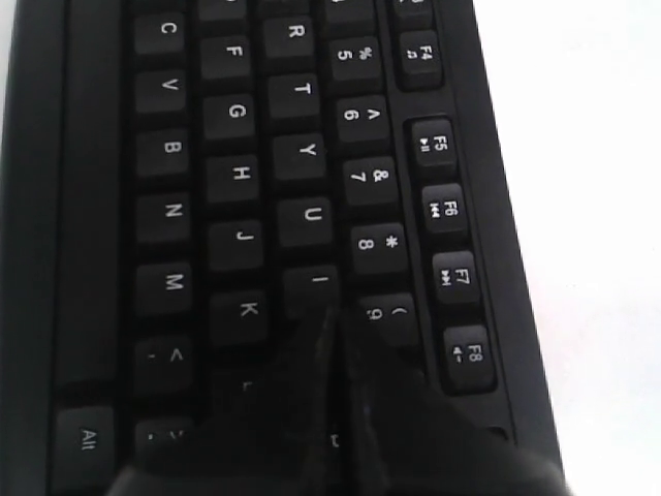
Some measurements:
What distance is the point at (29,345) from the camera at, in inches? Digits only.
5.1
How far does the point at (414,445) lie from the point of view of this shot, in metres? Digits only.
0.061
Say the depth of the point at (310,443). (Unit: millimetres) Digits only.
61
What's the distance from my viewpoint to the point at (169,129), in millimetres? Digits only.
142
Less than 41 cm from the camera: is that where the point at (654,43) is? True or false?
true
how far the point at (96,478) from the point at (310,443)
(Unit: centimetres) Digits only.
8.5
